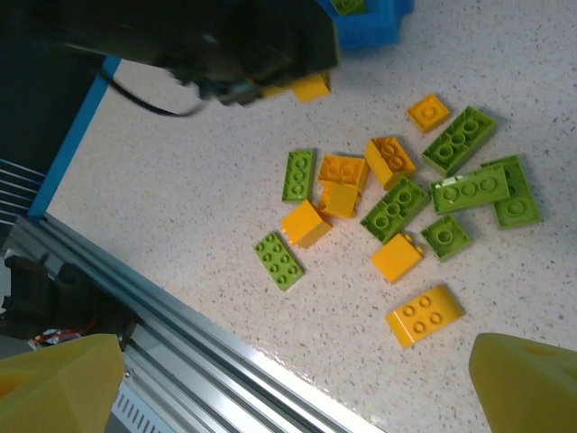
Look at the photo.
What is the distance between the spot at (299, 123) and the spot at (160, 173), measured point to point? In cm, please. Approx. 23.5 centimetres
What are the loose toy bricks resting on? They are resting on a speckled, light-coloured tabletop.
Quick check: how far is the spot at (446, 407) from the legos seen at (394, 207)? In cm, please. Approx. 18.1 centimetres
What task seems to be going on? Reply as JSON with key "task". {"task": "picking up toy bricks and sorting them into a container"}
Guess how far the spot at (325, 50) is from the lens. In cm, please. Approx. 24.6 centimetres
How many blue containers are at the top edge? One blue container.
